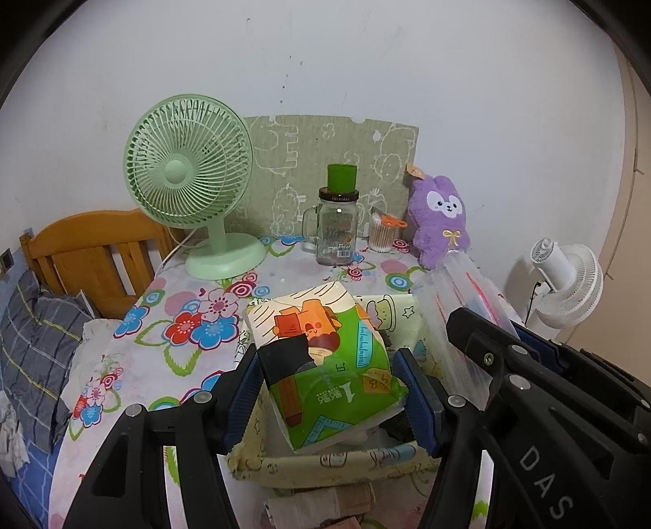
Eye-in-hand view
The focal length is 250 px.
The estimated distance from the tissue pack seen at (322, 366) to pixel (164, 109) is 372 millimeters.
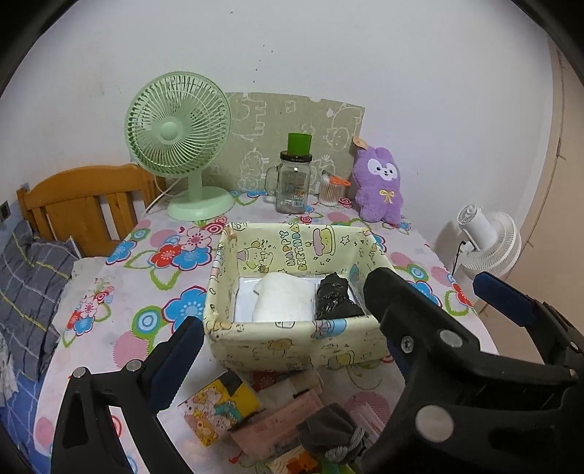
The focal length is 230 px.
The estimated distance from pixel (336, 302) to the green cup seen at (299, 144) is 341 millimeters.
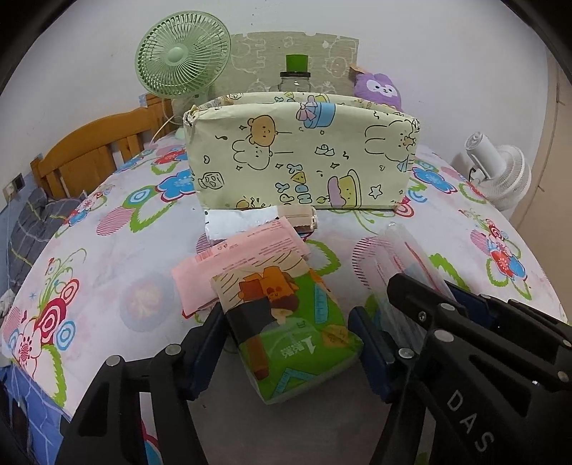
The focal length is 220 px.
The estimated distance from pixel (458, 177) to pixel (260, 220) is 389 millimeters.
